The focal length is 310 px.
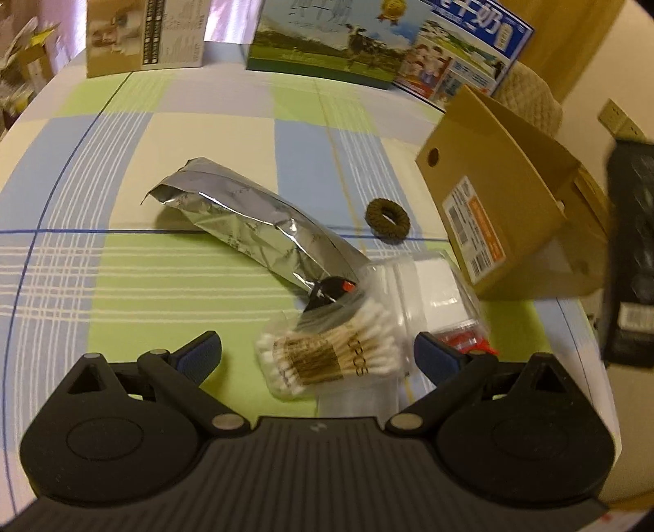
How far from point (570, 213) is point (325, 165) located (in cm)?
47.0

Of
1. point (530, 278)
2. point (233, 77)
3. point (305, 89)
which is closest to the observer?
point (530, 278)

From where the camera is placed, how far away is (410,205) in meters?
0.32

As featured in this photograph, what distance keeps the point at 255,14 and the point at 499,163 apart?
0.39m

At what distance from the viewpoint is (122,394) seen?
0.205 feet

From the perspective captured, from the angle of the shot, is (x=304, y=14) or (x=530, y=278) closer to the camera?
(x=530, y=278)

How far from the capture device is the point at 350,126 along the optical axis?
0.38 m

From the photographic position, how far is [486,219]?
26.1 cm

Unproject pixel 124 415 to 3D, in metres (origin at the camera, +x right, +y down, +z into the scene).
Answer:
(-0.045, 0.035, 0.054)

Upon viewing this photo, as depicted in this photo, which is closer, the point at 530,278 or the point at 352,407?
the point at 352,407

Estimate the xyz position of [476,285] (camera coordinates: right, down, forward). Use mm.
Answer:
(153, 22, 269)

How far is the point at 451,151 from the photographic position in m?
0.31

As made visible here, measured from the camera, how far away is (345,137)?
35.9 cm

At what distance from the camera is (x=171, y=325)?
0.585 ft

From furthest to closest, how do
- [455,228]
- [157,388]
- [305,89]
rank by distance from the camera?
1. [305,89]
2. [455,228]
3. [157,388]

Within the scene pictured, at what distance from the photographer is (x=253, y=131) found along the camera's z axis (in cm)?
31.2

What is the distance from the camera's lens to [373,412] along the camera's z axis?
0.17 metres

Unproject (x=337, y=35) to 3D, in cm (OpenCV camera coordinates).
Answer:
(2.9, -35.3, 38.2)

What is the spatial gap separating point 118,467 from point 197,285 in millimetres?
169

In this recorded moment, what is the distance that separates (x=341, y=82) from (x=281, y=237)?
41.2cm

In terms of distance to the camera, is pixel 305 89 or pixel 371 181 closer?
pixel 371 181

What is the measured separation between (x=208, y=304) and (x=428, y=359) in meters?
0.14

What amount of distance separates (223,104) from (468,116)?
0.29 meters
